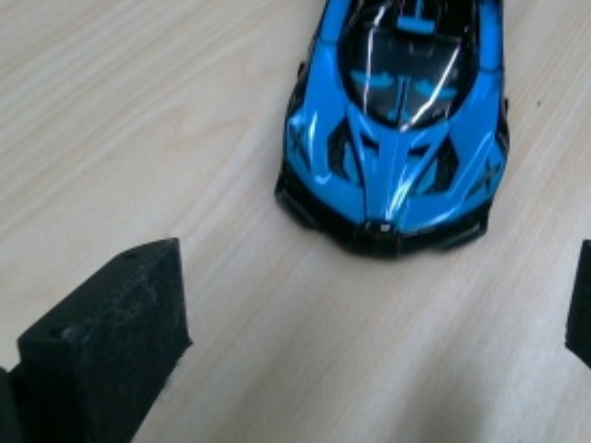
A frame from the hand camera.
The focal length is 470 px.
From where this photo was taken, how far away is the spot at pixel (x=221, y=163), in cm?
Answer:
Its depth is about 16.0 centimetres.
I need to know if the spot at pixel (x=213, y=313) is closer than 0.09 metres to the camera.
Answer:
nope
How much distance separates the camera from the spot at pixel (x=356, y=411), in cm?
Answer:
That's 12.1 centimetres.
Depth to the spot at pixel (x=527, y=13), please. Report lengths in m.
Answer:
Roughly 0.194 metres.
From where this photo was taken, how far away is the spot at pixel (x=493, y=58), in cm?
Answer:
I'd estimate 14.8 centimetres.
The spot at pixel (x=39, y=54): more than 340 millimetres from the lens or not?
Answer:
nope
